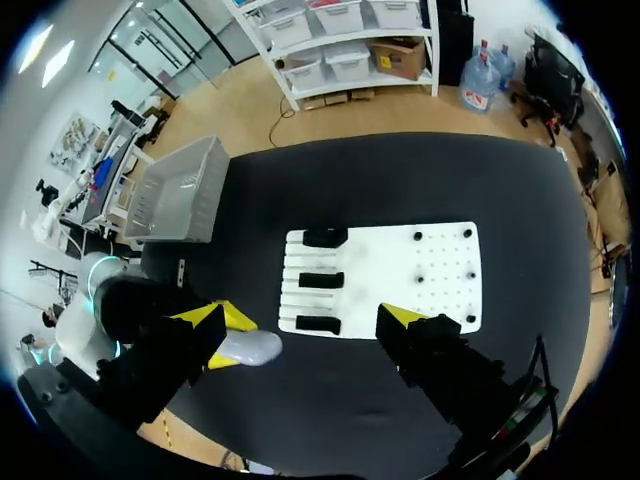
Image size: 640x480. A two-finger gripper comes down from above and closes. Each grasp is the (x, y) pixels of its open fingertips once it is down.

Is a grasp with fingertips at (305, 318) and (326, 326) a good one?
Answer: No

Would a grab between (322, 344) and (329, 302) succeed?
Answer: Yes

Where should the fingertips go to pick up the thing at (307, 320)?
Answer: [[320, 338], [322, 308]]

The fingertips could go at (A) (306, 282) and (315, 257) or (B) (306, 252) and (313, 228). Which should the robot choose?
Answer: B

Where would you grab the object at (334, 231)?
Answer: [[327, 256], [328, 225]]

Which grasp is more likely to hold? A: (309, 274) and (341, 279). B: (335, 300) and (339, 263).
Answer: B

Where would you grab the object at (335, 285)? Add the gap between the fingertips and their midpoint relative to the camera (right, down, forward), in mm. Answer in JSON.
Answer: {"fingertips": [[324, 296], [325, 267]], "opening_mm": 41, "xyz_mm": [23, 67, 285]}

